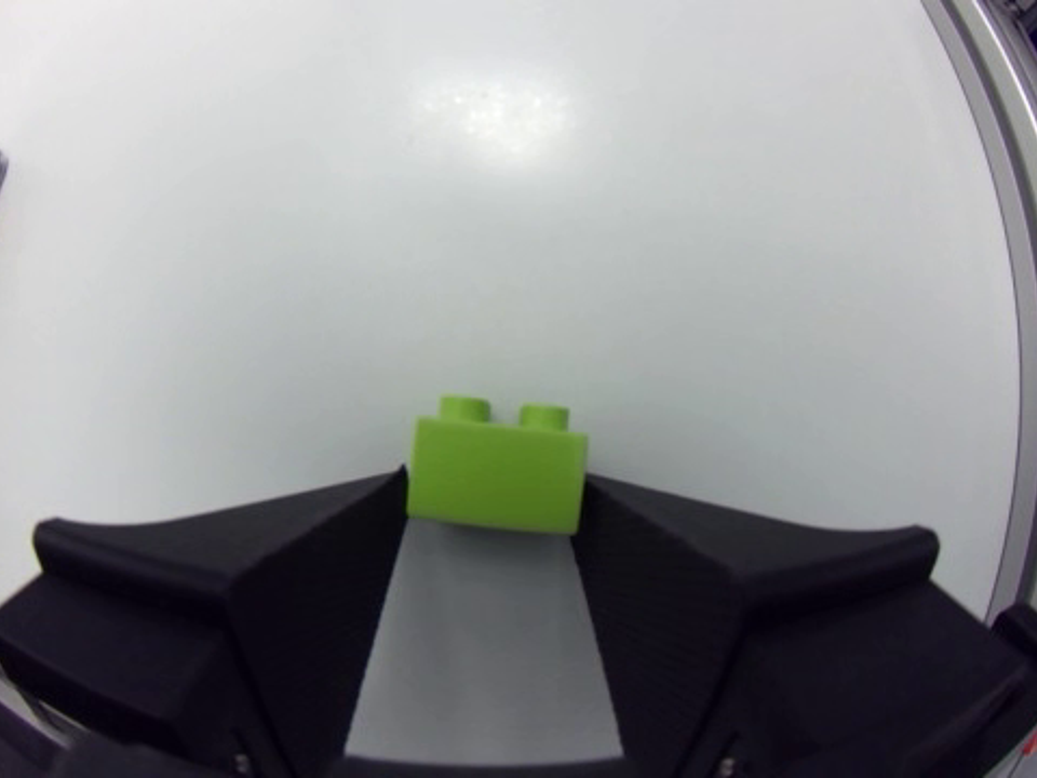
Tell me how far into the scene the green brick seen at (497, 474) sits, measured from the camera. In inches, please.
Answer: 3.5
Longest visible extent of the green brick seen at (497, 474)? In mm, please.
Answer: 33
